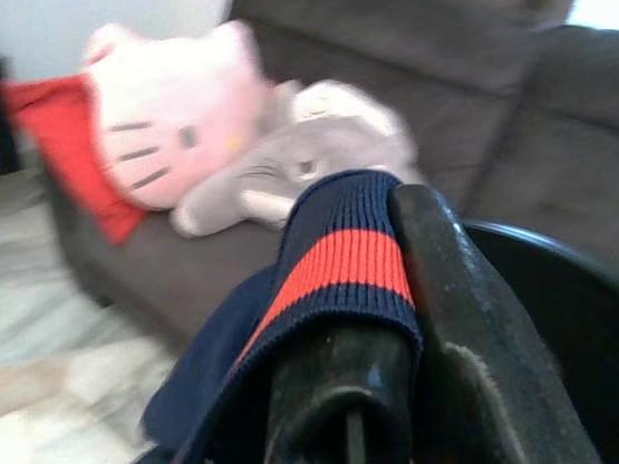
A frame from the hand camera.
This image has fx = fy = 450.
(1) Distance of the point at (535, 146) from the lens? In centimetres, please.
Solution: 95.5 centimetres.
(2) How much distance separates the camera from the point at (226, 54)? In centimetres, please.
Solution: 94.1 centimetres.
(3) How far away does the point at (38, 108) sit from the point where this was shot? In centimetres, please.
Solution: 85.3 centimetres.
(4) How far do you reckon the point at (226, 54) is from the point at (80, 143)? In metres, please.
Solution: 0.346 metres.
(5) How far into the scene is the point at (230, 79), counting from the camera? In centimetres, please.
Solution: 91.5 centimetres.
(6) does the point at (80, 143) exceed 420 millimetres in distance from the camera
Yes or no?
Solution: Yes.
